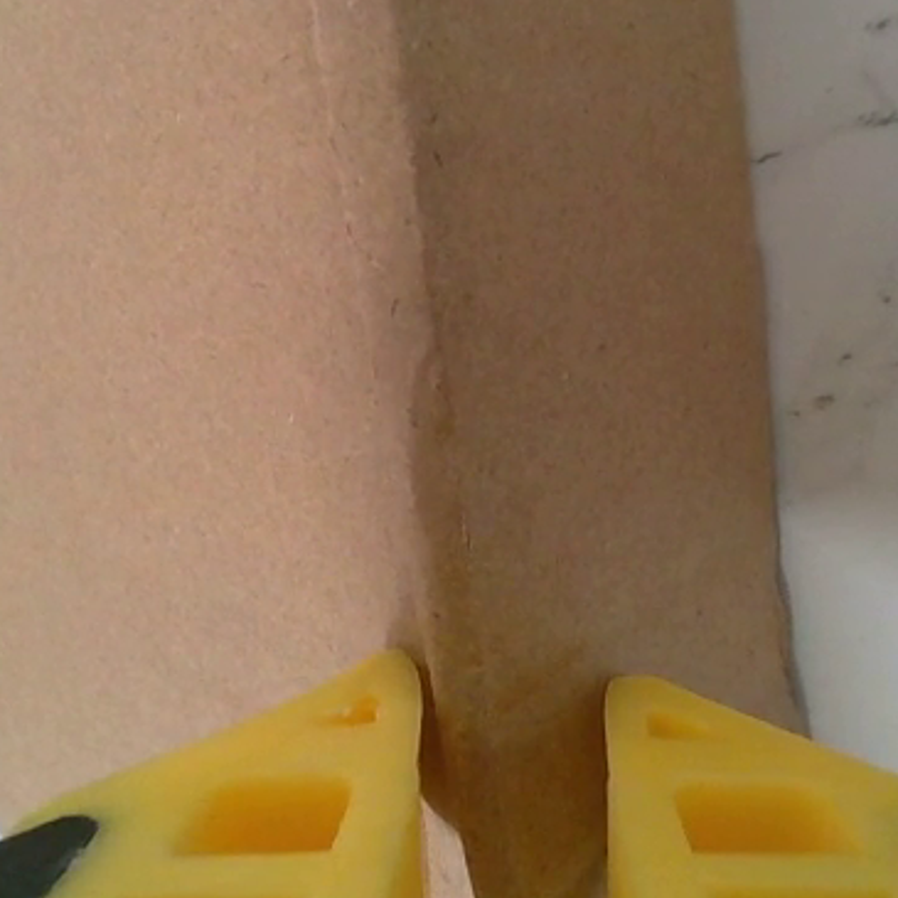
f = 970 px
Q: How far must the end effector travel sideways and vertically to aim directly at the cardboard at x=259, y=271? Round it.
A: left: 2 cm and up: 4 cm
